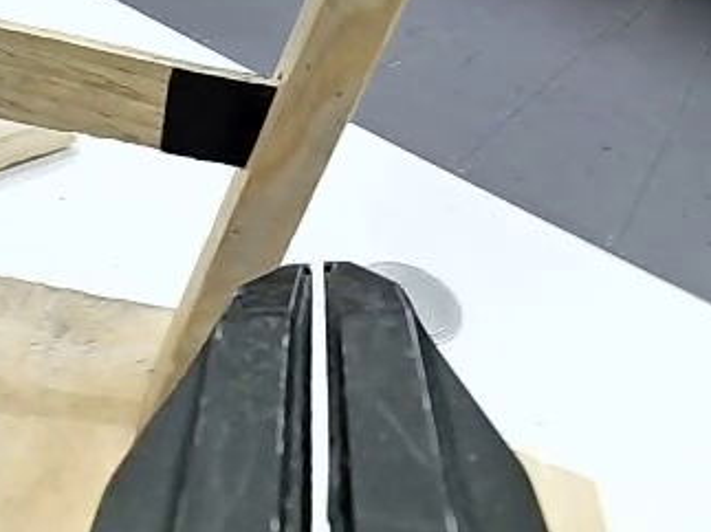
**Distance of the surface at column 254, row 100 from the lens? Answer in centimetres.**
The surface at column 254, row 100 sits about 16.5 centimetres away.

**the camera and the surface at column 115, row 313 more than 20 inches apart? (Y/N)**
N

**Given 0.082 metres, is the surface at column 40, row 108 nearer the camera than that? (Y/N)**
N

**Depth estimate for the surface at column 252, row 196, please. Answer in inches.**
6.8 inches, roughly.

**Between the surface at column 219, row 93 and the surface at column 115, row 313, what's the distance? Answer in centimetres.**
~12.7 centimetres

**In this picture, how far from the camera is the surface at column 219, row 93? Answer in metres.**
That's 0.163 metres.

